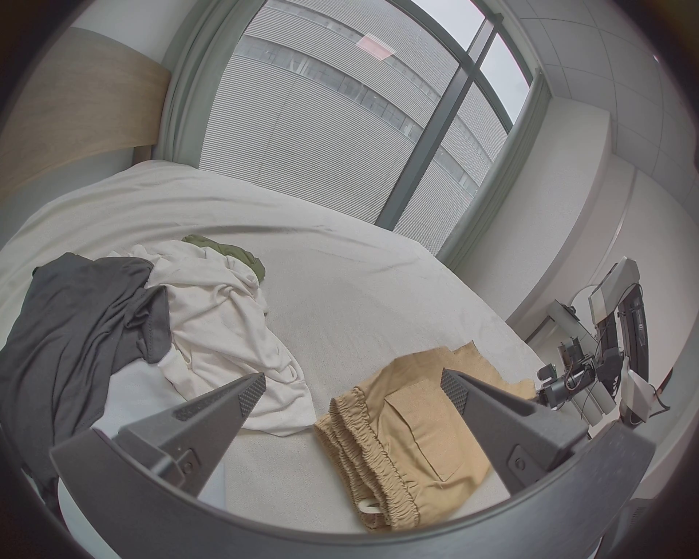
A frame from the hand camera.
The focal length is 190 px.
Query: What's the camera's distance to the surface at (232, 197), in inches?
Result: 22.4 in
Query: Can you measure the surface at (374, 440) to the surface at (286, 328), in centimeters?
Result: 19.0 cm
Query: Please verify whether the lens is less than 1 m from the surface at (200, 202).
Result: Yes
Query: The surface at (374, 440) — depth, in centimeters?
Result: 14.6 cm
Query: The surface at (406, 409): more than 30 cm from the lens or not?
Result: No
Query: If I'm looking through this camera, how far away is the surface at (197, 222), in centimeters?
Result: 35.8 cm
